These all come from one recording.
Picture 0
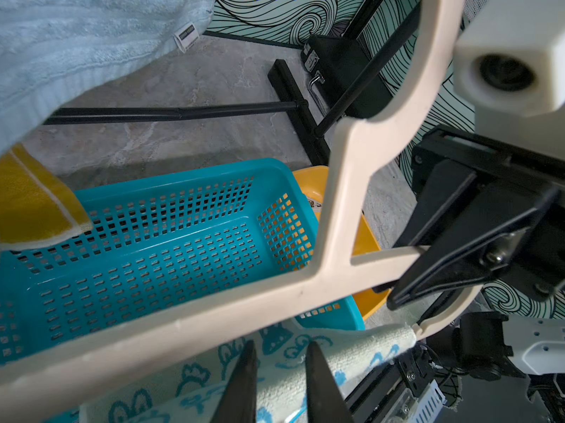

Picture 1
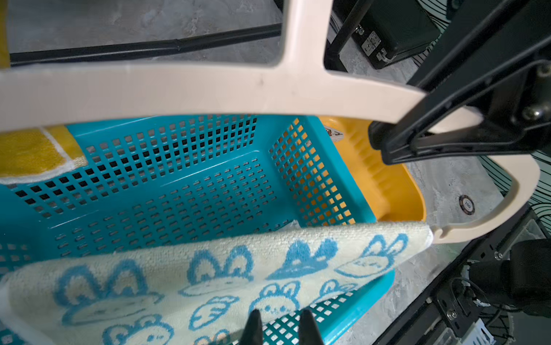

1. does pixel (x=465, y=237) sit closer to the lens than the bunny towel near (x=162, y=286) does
Nope.
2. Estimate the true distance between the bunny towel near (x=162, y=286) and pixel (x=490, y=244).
0.59 m.
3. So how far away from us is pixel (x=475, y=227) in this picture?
0.20 m.
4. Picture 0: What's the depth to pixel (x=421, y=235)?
0.13 m.
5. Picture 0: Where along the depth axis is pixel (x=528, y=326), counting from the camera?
0.33 m.
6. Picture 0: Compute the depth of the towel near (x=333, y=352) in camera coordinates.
0.17 m.
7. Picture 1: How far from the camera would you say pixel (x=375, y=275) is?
0.21 m.
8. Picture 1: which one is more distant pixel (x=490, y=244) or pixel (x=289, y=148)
Pixel (x=490, y=244).
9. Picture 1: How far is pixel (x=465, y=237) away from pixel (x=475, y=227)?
0.01 m.
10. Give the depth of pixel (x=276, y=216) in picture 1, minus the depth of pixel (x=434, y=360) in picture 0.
-0.08 m.
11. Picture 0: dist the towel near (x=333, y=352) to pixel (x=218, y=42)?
0.60 m.
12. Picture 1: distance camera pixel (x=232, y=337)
0.21 m.
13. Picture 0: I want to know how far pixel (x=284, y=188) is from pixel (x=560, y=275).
0.27 m.
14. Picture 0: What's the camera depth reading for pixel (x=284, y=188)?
0.34 m.
